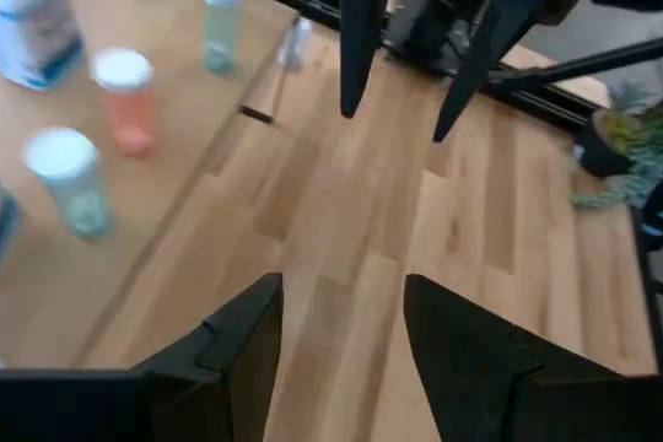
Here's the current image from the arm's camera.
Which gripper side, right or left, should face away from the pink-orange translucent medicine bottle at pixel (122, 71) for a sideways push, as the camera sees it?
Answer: right
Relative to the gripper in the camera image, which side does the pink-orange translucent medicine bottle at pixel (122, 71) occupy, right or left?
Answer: left
